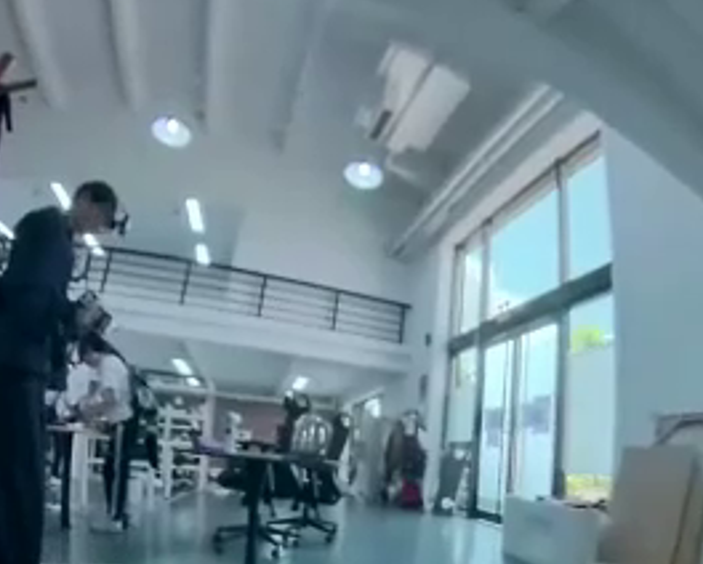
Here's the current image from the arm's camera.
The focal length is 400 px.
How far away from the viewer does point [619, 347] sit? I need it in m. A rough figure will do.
Around 2.71 meters.
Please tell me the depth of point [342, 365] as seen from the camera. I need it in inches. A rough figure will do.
Around 233 inches.
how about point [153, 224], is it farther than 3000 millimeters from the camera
Yes.
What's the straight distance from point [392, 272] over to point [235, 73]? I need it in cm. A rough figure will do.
Around 346 centimeters.
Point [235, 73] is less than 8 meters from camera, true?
Yes.
